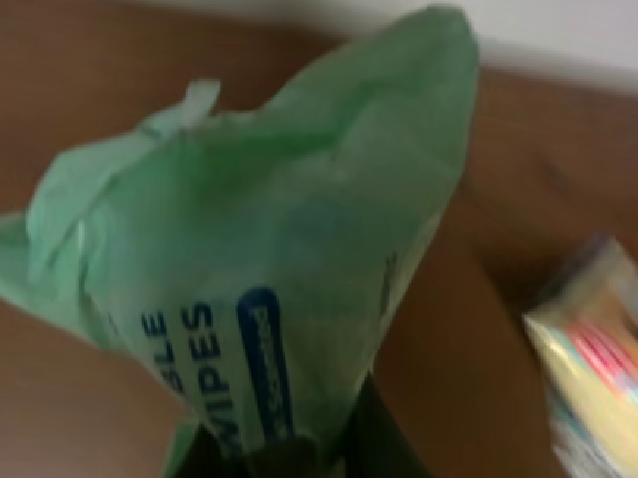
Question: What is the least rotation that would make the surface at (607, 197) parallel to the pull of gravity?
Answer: 90 degrees

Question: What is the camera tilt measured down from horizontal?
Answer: 68 degrees

